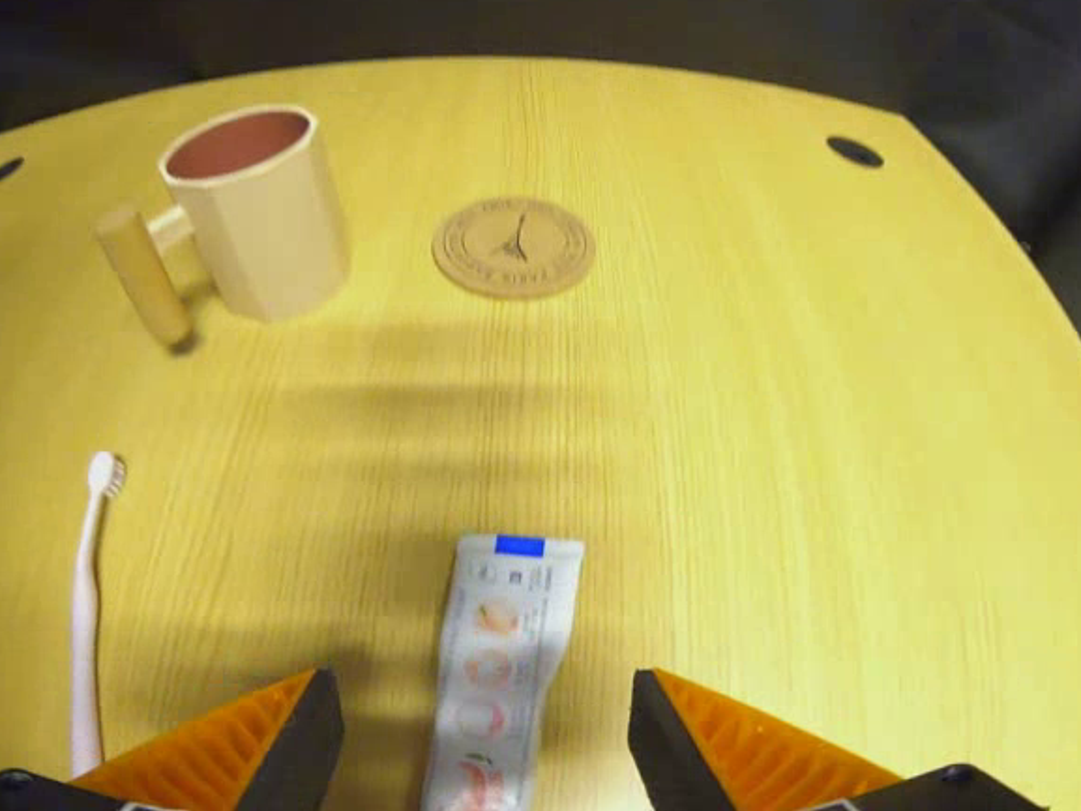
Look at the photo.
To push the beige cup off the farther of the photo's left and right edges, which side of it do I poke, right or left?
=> Left
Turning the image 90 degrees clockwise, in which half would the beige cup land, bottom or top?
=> Top
